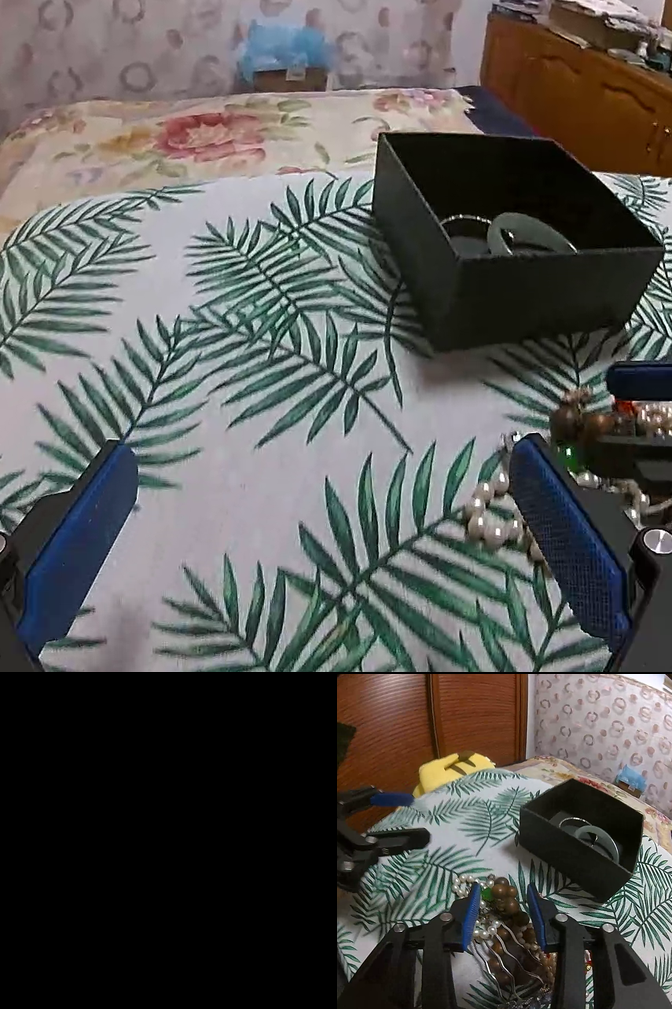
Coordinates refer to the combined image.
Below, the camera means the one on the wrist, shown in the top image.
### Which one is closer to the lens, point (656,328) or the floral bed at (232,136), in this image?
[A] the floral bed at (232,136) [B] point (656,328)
B

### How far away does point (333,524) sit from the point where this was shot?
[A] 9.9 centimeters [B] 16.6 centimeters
B

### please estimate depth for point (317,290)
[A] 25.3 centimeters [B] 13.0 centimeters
A

